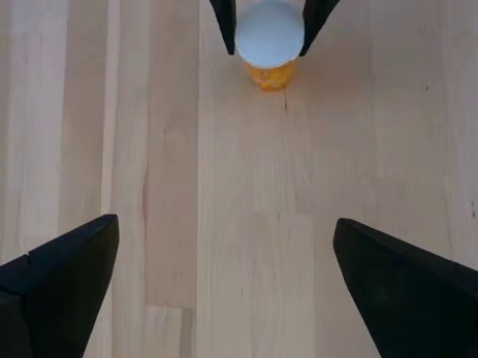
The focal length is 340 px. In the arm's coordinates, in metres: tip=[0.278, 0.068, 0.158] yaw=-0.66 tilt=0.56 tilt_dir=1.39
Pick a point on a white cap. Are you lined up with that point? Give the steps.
White cap: at (271, 24)
Going straight down, the gripper lands at: (270, 228)
Error right in the picture ≈ 0.012 m
Error up in the picture ≈ 0.132 m
Picture right, in the arm's axes = (cos(yaw), sin(yaw)) = (cos(-0.66), sin(-0.66)) = (0.790, -0.613)
Picture up, in the arm's axes = (-sin(yaw), cos(yaw)) = (0.613, 0.790)
Move = error right × picture right + error up × picture up = 0.012 × (0.790, -0.613) + 0.132 × (0.613, 0.790) = (0.090, 0.097) m
Target = tip + move = (0.278, 0.068) + (0.090, 0.097) = (0.368, 0.165) m
Distance to move = √(0.090² + 0.097²) = 0.132 m
Lined up (within 0.02 m)? 0.132 ≥ 0.02, so no
